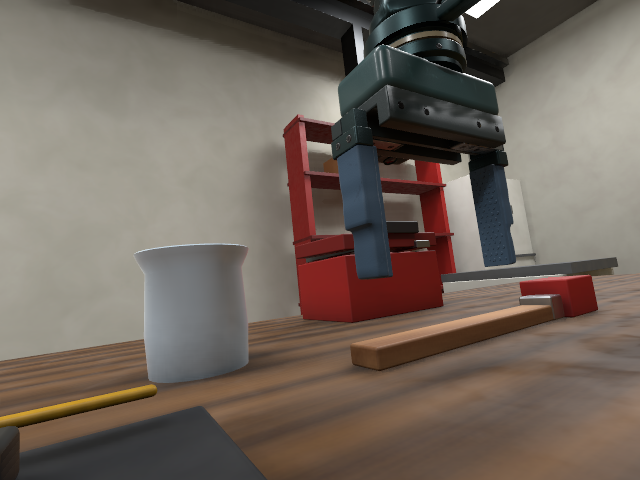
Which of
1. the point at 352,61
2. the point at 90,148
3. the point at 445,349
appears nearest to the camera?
the point at 445,349

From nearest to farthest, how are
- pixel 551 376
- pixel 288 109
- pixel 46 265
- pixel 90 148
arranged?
pixel 551 376
pixel 46 265
pixel 90 148
pixel 288 109

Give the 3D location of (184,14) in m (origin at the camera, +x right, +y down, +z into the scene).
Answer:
(-1.204, -2.004, 3.048)

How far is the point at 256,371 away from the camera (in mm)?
236

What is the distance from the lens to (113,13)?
274.3cm

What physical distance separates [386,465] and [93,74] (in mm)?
3315

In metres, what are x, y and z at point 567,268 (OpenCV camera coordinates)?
(1.545, 0.178, 2.142)

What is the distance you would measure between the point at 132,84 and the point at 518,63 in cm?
434.4

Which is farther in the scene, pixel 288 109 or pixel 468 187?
pixel 468 187

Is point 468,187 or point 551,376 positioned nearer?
point 551,376

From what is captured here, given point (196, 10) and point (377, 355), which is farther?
point (196, 10)

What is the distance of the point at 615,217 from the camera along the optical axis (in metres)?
3.469

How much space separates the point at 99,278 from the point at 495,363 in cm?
276.5

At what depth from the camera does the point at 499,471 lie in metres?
0.092

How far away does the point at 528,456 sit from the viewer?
98 mm

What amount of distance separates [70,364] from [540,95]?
16.461 feet

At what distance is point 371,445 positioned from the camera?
4.49 inches

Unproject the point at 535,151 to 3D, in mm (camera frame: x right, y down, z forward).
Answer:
(2581, -1060, 4108)

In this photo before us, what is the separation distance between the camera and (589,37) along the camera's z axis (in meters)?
3.623

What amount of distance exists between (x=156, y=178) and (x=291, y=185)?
110.6 cm

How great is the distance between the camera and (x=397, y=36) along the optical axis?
0.217 metres

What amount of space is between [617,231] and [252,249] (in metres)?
3.623

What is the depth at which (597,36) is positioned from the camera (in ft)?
11.691
